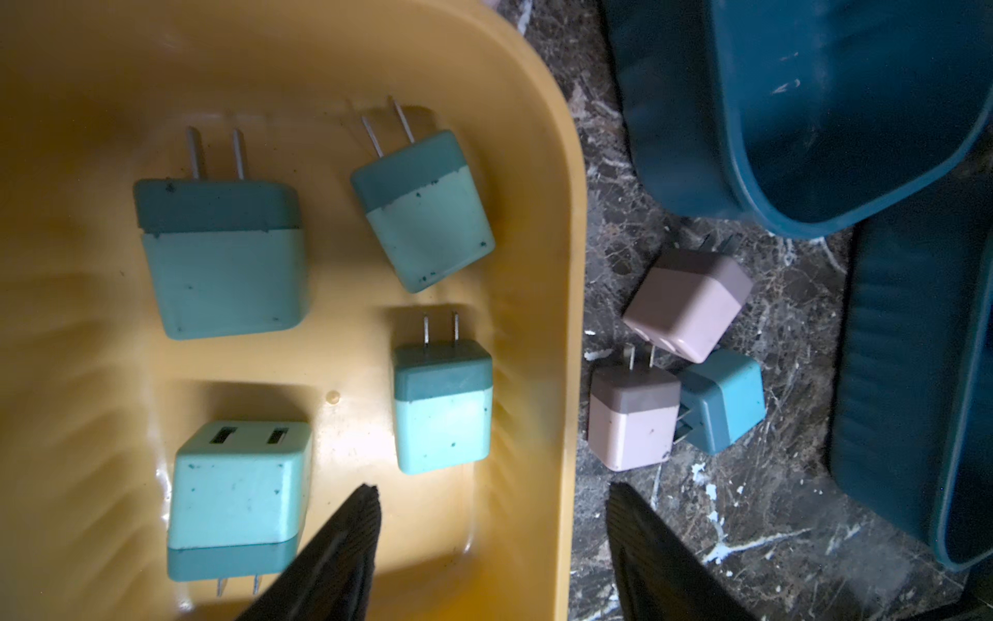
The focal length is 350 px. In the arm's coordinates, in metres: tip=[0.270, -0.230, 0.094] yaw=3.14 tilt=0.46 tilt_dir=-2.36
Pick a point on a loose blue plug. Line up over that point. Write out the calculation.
Loose blue plug: pixel (723, 400)
Spot straight below the gripper: (450, 417)
Gap right in the image ≈ 0.149 m
Gap up in the image ≈ -0.014 m, ignoring height (the point only appears above the landing spot because of the viewpoint)
Image right, in the arm's axes = (cos(yaw), sin(yaw)) = (cos(3.14), sin(3.14)) = (-1.000, 0.002)
Image up, in the arm's axes = (-sin(yaw), cos(yaw)) = (-0.002, -1.000)
Move = gap right * image right + gap up * image up = 0.149 * (-1.000, 0.002) + (-0.014) * (-0.002, -1.000) = (-0.149, 0.014) m
Goal = tip + move = (0.270, -0.230) + (-0.149, 0.014) = (0.121, -0.216) m
Length of the move = sqrt((-0.149)^2 + 0.014^2) = 0.150 m
Lined up before the move (within 0.02 m)? 0.150 >= 0.02, so no
